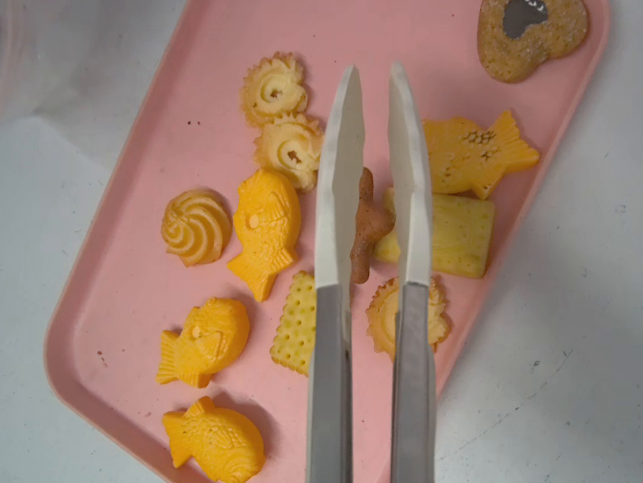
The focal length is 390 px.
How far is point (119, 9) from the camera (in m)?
0.261
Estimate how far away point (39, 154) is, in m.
0.266
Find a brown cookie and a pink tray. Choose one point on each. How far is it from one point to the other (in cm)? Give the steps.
Brown cookie: pixel (532, 29), depth ≈ 19.1 cm
Pink tray: pixel (366, 2), depth ≈ 22.1 cm
Difference across the image ≈ 8.6 cm
Depth difference = 22.1 − 19.1 = 3.0 cm
Total distance = √(difference across the image² + depth difference²) = √(8.6² + 3.0²) = 9.1 cm
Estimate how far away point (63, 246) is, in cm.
25.5
